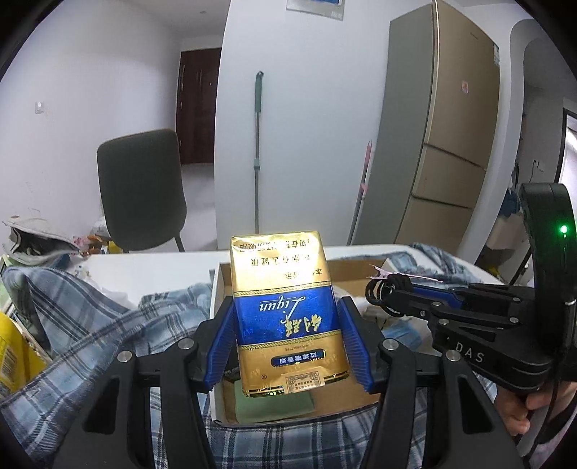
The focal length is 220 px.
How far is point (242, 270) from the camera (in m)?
0.114
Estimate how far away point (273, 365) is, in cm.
9.8
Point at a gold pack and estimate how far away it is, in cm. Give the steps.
Position in the image: (284, 313)
Endpoints: (236, 318), (336, 305)
Apparent size = √((336 - 236)² + (318 - 305)²) = 101 px
Physical size ≈ 5.2 cm
Depth = focal length × physical size / apparent size = 220 × 5.2 / 101 = 11.3 cm
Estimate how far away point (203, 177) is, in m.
3.116
